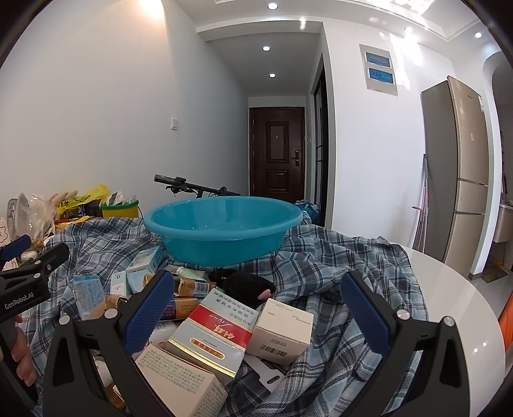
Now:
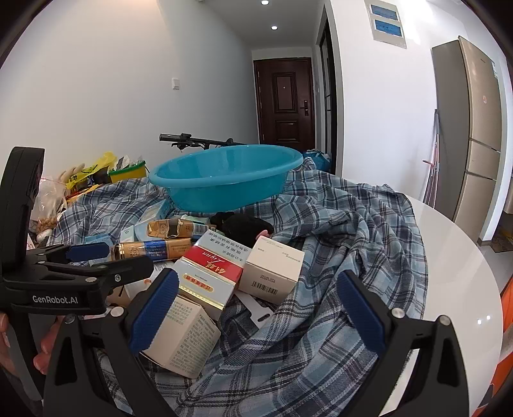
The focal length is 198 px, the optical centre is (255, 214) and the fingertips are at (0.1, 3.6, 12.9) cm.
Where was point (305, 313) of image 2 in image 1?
[316, 373]
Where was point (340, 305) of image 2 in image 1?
[353, 363]
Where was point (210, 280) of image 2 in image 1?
[220, 346]
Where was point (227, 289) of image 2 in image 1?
[238, 355]
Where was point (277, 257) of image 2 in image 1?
[288, 321]
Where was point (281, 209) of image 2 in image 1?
[281, 266]
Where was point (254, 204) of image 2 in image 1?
[253, 260]
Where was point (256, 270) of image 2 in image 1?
[266, 335]
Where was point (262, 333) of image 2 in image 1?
[277, 396]
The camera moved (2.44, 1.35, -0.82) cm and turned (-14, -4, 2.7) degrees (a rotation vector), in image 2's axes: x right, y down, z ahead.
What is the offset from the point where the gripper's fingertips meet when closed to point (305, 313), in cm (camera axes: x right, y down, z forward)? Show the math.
In image 1: (316, 373)
Lens distortion: too large to triangulate
Depth by eye ≈ 16.5 cm
Right of the camera ≈ 4.7 cm
Down from the camera ≈ 9.3 cm
Offset = (right, down, depth) − fingertips = (4.7, 9.3, 16.5) − (0.1, 3.6, 12.9) = (4.6, 5.7, 3.6) cm
Between the fingers? no
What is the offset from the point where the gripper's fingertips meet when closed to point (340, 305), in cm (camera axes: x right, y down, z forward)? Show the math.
In image 1: (353, 363)
Lens distortion: too large to triangulate
Depth by eye ≈ 14.9 cm
Right of the camera ≈ 7.5 cm
Down from the camera ≈ 8.0 cm
Offset = (right, down, depth) − fingertips = (7.5, 8.0, 14.9) − (0.1, 3.6, 12.9) = (7.4, 4.4, 2.0) cm
Between the fingers? no
